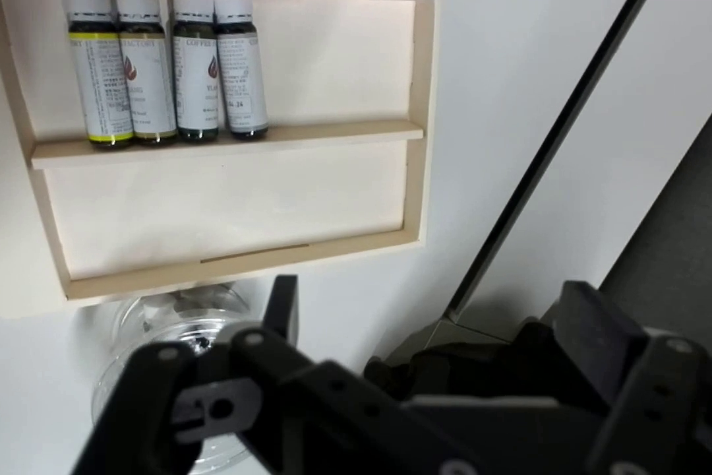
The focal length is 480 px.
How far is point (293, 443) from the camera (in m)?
0.10
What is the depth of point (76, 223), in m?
0.30
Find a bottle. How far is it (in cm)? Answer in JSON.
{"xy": [239, 55], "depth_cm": 27.6}
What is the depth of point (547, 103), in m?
0.40
